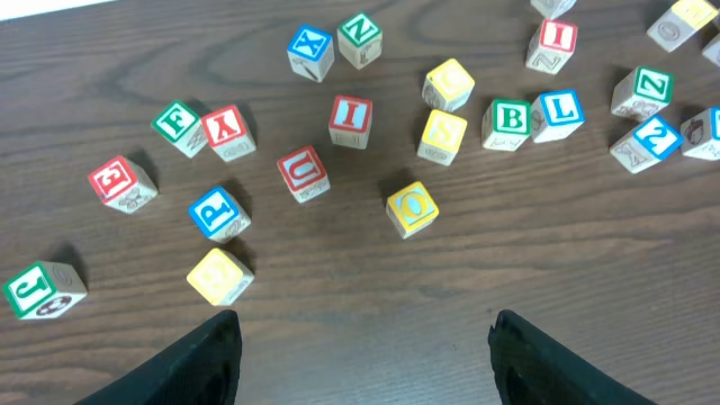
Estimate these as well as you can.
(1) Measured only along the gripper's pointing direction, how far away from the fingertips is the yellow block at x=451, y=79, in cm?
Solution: about 24.3 cm
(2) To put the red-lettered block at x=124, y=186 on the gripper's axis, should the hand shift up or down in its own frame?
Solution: down
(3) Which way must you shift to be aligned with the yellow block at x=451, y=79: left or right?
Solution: right
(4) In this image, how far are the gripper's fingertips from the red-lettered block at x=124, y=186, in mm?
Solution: about 261 mm
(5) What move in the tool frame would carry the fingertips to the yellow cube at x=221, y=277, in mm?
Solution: left: 100 mm, then down: 89 mm, then forward: 138 mm
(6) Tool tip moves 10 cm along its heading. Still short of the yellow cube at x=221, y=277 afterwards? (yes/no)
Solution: yes
